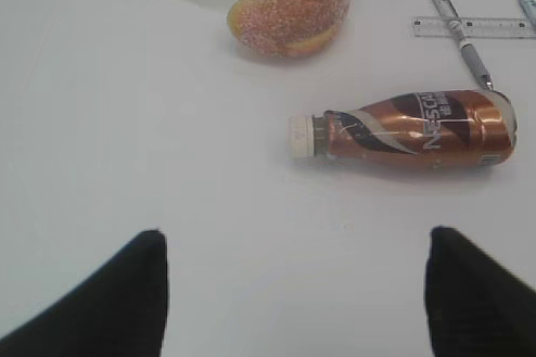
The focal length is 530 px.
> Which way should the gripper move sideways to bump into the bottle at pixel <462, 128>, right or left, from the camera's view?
Right
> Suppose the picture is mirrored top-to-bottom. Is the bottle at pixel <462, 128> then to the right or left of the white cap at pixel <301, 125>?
Right
